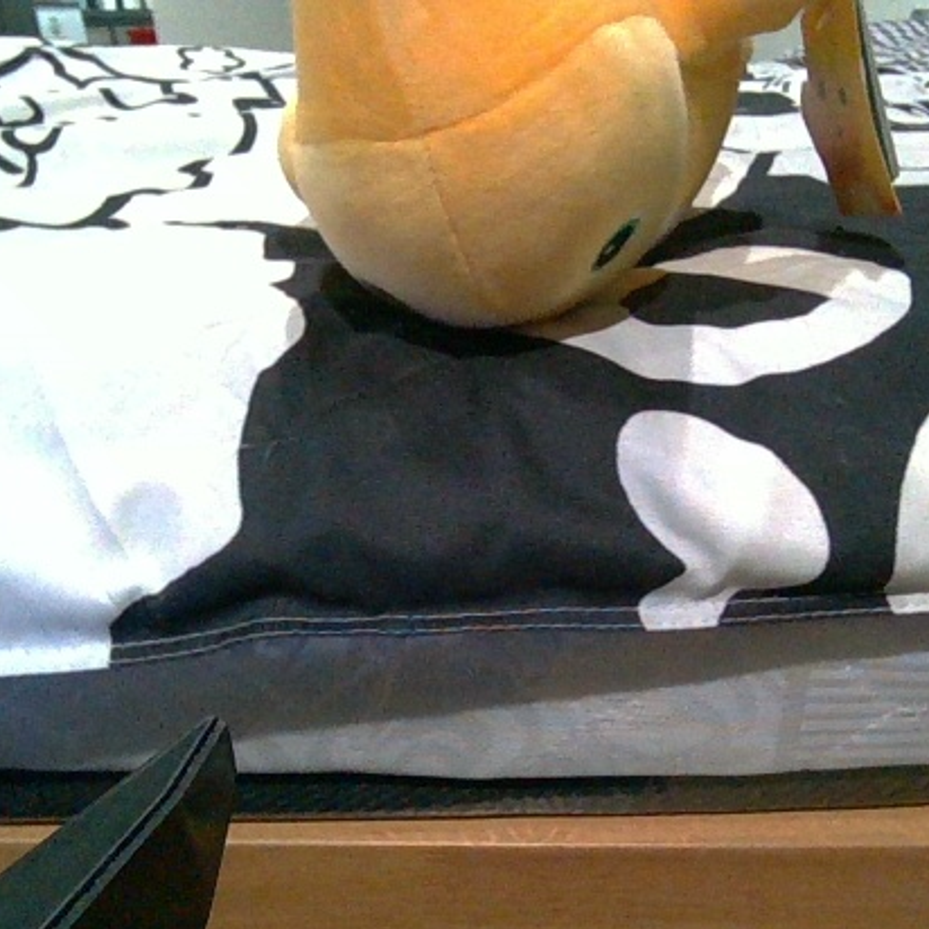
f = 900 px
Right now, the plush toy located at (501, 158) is 13 cm from the gripper tips.
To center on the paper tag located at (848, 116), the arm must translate right.
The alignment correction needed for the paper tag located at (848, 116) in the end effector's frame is 10 cm right and 5 cm up.
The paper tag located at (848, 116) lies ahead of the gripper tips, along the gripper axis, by 24 cm.
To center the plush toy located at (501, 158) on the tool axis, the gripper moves 1 cm left and 5 cm up.
